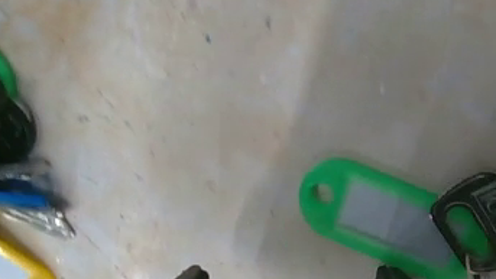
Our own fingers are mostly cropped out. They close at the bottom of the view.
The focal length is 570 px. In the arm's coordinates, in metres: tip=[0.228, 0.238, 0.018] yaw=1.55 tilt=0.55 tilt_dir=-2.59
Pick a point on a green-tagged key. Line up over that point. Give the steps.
Green-tagged key: pixel (357, 205)
Spot straight below the gripper: (307, 260)
Offset right in the image ~ 0.014 m
Offset up in the image ~ 0.019 m
Image right, in the arm's axes = (cos(yaw), sin(yaw)) = (cos(1.55), sin(1.55)) = (0.021, 1.000)
Image up, in the arm's axes = (-sin(yaw), cos(yaw)) = (-1.000, 0.021)
Move = offset right * image right + offset up * image up = 0.014 * (0.021, 1.000) + 0.019 * (-1.000, 0.021) = (-0.019, 0.014) m
New position = tip + move = (0.228, 0.238) + (-0.019, 0.014) = (0.209, 0.252) m
Length of the move = sqrt((-0.019)**2 + 0.014**2) = 0.024 m
Already lined up (within 0.02 m)? 0.024 >= 0.02, so no
